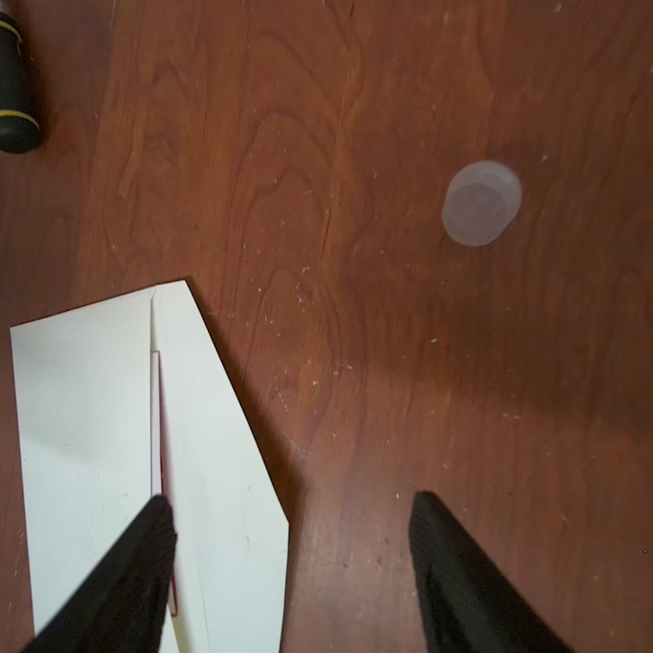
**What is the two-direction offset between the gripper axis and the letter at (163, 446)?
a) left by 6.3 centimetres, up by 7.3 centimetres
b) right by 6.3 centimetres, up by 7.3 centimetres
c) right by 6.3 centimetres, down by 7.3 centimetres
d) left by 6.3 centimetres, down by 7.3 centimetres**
d

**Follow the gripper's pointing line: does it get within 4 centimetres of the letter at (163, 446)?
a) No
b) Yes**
a

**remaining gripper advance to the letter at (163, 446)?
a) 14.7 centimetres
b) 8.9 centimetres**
b

